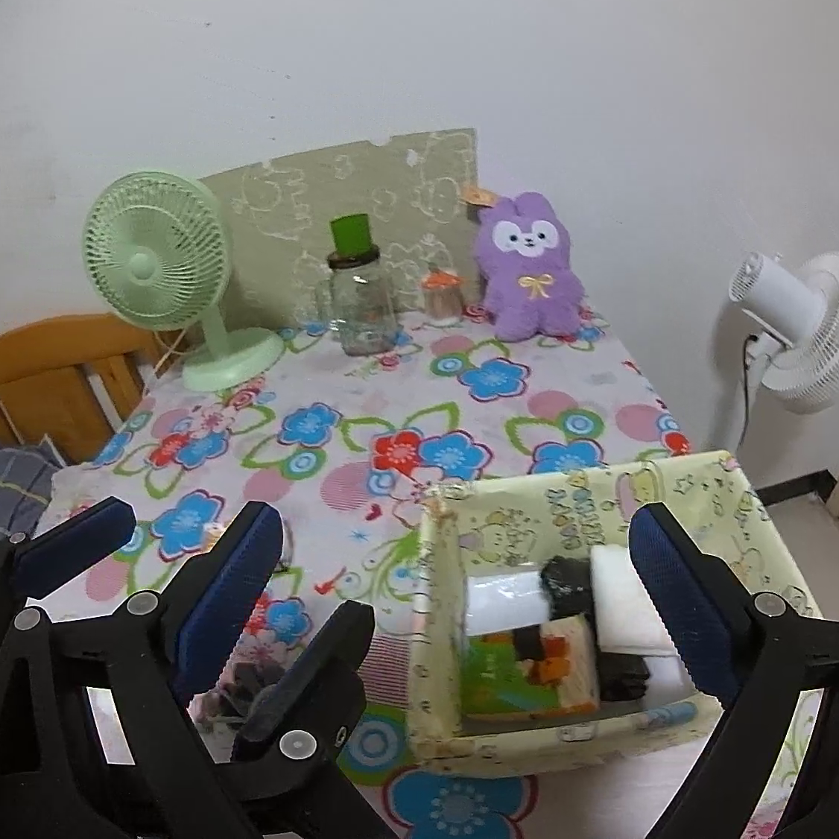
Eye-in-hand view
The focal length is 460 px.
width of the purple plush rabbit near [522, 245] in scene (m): 0.119
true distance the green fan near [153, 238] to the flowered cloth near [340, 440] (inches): 12.9
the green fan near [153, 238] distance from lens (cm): 43.4
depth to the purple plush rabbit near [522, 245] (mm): 601
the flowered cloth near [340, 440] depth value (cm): 47.2
